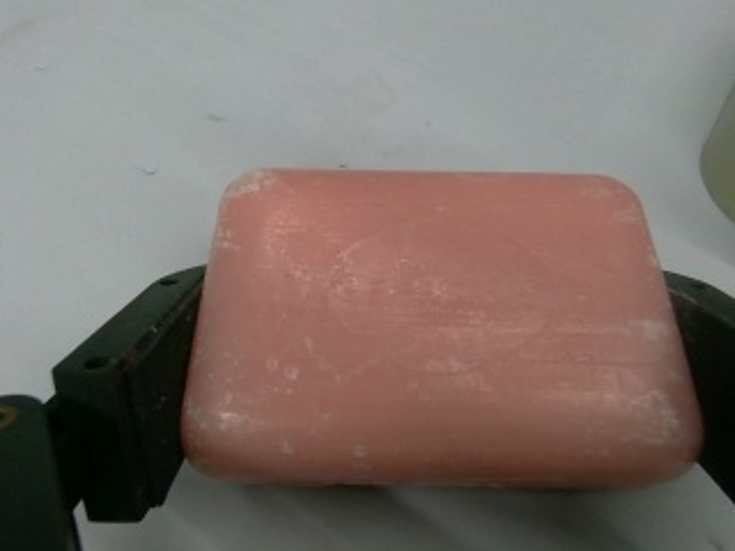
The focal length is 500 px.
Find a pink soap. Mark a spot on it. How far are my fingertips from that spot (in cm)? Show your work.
Where the fingertips would meet: at (421, 313), depth ≈ 11.2 cm
Pink soap: at (439, 340), depth ≈ 7.0 cm
Forward = object depth - fingertip depth = 7.0 - 11.2 = -4.2 cm
Right of the fingertips ≈ -0.1 cm
Down from the fingertips ≈ 0.1 cm
Straight-line distance = √(forward² + right² + down²) = √((-4.2)² + (-0.1)² + 0.1²) = 4.2 cm
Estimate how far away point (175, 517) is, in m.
0.089
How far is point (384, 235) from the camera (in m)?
0.079
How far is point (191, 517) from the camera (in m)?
0.089
